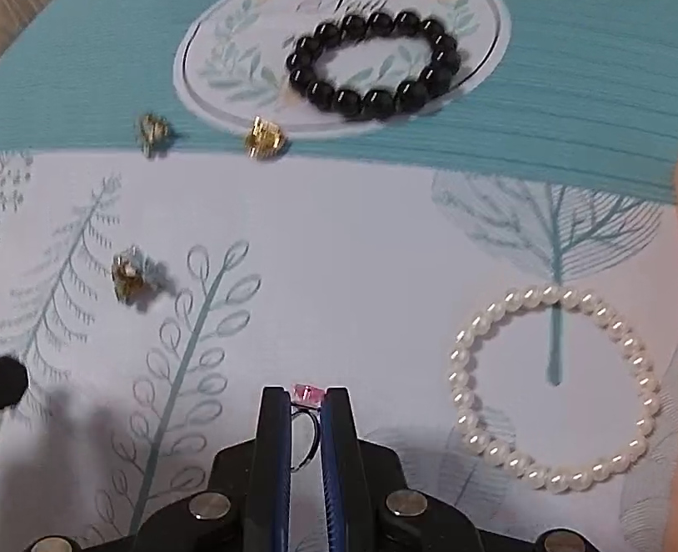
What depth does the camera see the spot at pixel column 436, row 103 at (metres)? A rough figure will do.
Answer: 0.23m
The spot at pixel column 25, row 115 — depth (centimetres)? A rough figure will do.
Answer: 30cm
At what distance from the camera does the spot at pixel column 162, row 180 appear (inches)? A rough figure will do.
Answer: 9in
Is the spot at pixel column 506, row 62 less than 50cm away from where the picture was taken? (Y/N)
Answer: Y
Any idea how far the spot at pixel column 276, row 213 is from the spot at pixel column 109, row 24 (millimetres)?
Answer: 272mm
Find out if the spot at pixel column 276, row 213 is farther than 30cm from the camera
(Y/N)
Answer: N
